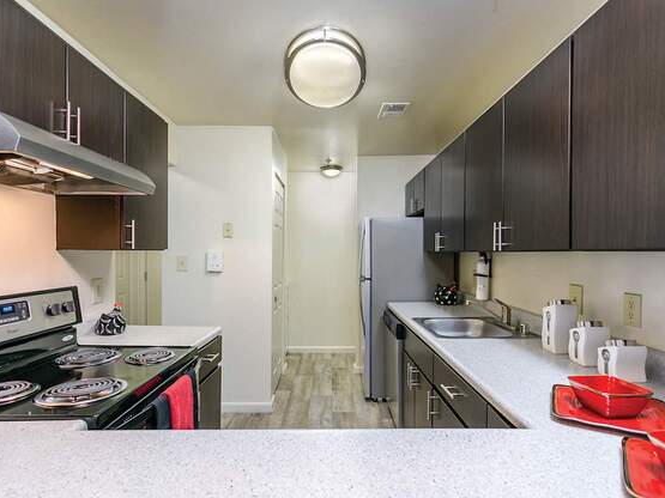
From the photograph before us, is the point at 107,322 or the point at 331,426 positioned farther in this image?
the point at 331,426

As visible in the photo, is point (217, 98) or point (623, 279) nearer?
point (623, 279)

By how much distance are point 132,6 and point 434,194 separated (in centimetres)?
219

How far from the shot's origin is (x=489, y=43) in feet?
6.44

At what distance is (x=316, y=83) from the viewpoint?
195 cm

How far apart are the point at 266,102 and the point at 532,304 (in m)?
2.15

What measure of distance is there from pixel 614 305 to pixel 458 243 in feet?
3.16

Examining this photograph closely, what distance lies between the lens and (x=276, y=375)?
149 inches

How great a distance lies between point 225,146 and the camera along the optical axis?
330cm

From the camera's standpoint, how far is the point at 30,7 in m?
1.68

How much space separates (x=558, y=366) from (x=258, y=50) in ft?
6.61

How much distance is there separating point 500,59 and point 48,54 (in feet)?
6.78

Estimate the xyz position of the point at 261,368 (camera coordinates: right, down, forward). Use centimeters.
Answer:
(-60, 101, 330)

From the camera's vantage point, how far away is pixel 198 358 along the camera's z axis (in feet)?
6.03

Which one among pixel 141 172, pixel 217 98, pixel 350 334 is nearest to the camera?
pixel 141 172

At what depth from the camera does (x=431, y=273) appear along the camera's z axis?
350 centimetres

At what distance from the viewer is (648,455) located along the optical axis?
0.82 m

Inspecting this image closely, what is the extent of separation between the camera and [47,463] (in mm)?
787

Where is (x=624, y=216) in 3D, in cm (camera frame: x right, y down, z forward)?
(79, -9, 107)

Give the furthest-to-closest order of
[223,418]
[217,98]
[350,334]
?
[350,334], [223,418], [217,98]

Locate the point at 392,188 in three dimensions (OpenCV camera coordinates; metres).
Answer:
(0.64, -0.65, 4.21)

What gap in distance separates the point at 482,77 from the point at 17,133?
2.28 metres
